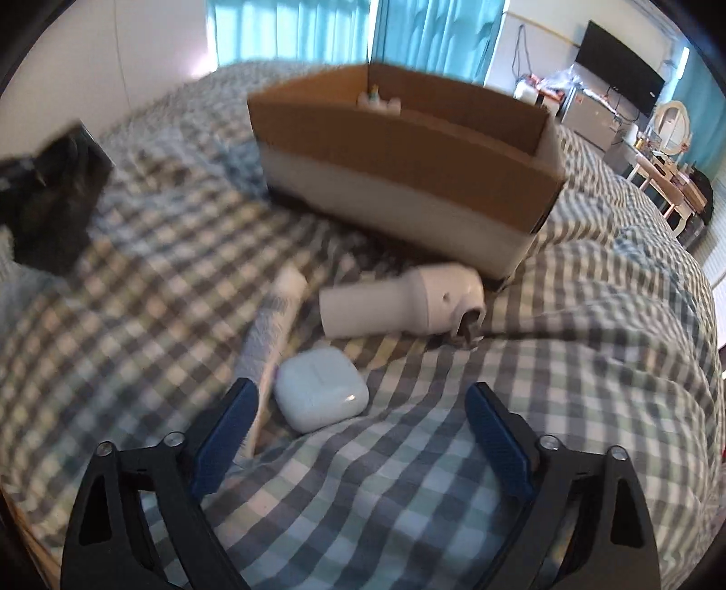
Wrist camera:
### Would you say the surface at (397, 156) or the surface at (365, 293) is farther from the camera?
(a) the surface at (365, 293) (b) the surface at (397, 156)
(a) the surface at (365, 293)

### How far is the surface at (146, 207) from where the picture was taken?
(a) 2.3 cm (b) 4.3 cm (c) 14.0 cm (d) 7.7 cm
(c) 14.0 cm

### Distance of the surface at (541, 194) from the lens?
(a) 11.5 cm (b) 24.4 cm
(a) 11.5 cm

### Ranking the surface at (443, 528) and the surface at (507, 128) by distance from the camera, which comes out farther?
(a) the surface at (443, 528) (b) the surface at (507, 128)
(b) the surface at (507, 128)

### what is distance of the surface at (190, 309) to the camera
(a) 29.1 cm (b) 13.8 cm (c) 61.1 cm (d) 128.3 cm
(b) 13.8 cm

